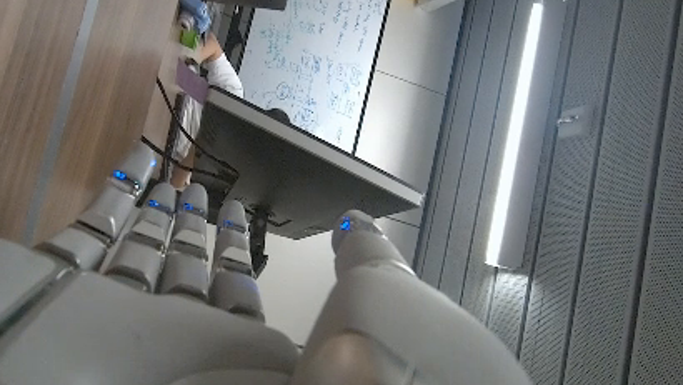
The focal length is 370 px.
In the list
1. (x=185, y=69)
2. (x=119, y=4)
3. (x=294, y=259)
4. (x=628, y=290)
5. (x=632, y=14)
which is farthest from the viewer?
(x=294, y=259)

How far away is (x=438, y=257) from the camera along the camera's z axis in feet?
7.79

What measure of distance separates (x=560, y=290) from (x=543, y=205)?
0.35 meters

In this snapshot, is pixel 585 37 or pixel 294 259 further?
pixel 294 259

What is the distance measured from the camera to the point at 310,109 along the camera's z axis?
2.08m

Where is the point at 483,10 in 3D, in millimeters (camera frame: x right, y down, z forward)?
(809, -1004, 2506)

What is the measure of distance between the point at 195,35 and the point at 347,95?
143.8 cm

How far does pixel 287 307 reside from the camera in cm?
234.6

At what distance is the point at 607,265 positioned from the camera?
1.59 metres

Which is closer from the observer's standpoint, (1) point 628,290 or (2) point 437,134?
(1) point 628,290

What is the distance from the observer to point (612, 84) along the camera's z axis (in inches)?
68.66

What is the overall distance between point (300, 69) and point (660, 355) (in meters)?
1.75

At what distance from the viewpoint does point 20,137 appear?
0.18 meters

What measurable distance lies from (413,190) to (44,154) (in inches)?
20.23

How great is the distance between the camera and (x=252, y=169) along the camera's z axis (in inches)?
25.18

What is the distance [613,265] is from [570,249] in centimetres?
16.7

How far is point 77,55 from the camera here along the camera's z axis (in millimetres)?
226

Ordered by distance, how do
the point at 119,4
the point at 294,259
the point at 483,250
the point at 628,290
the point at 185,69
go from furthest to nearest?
the point at 294,259 > the point at 483,250 > the point at 628,290 > the point at 185,69 > the point at 119,4

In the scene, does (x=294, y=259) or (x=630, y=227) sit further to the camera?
(x=294, y=259)

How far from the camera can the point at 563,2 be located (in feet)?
6.62

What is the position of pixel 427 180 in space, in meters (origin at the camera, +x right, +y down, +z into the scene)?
(0.514, -0.065, 2.559)

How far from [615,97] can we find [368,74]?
3.429 feet

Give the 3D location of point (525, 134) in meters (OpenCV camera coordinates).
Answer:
(0.799, -0.241, 1.922)
